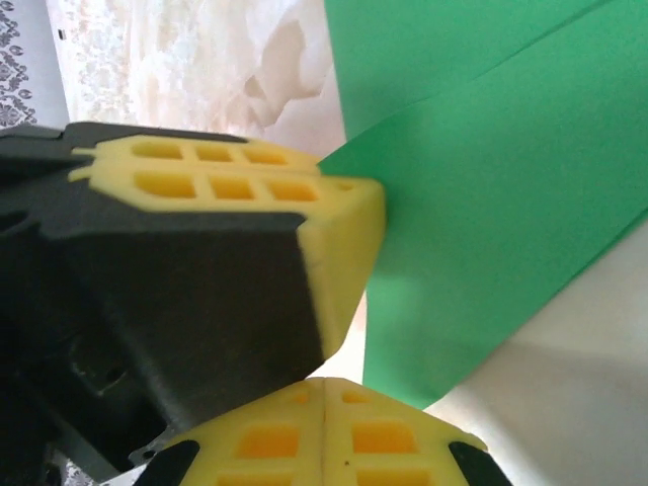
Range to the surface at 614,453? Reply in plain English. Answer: The depth is 6.8 centimetres.
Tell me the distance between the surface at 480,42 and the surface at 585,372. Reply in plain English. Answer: Estimated: 6.3 centimetres.
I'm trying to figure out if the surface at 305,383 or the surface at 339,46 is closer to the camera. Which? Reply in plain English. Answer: The surface at 305,383 sits closer.
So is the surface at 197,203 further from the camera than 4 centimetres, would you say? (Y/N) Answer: Y
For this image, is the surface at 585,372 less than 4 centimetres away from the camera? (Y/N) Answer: N
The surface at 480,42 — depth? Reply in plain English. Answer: Somewhere near 7.4 centimetres.
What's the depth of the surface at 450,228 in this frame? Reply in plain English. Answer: Looks like 8.7 centimetres.
